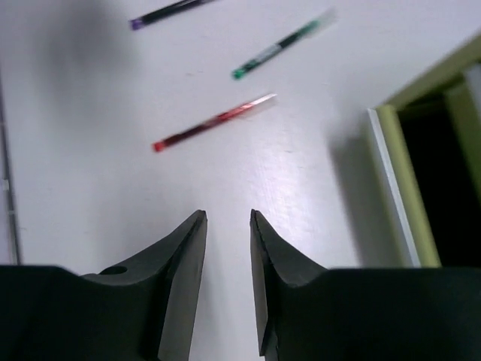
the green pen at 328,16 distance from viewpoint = 34.1 cm
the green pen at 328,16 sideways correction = 10.7 cm to the right
